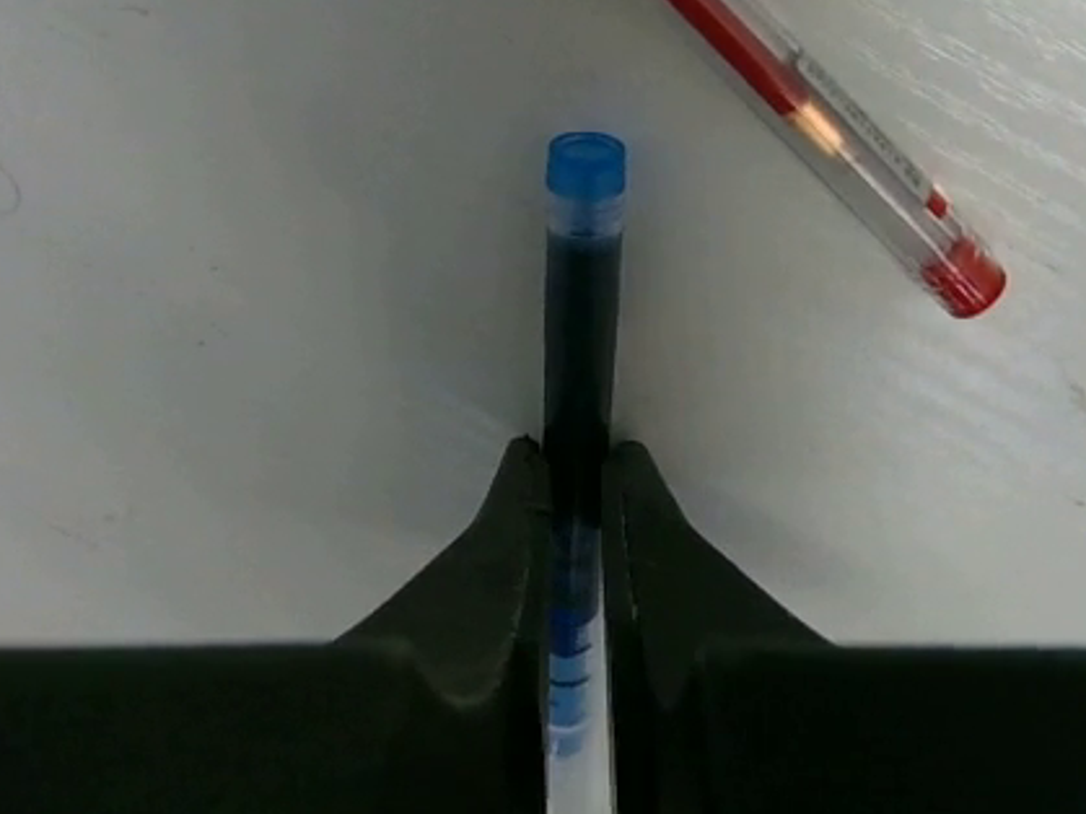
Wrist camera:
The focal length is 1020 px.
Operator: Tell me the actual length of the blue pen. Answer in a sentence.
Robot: The estimate for the length of the blue pen is 6.7 cm.
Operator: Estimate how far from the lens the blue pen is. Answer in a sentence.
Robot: The depth of the blue pen is 11.8 cm.
